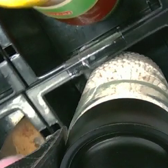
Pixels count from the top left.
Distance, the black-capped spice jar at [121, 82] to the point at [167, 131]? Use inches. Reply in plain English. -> roughly 1.8 in
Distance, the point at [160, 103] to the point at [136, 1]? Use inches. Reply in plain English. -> roughly 5.9 in
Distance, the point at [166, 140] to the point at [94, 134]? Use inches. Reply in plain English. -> roughly 1.2 in
